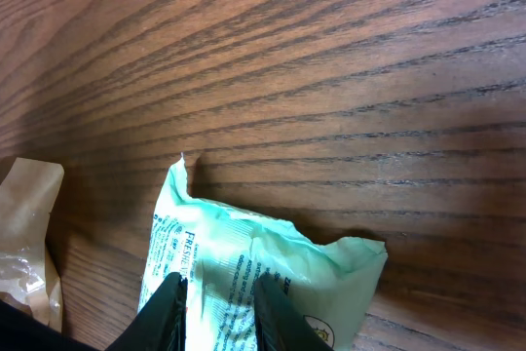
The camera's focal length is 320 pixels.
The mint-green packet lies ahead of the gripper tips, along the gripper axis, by 1.3 cm.
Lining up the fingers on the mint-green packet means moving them 0.4 cm to the left and 0.7 cm up.
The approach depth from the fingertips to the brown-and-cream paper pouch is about 8.5 cm.
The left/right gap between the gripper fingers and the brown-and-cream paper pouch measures 13.2 cm to the left.
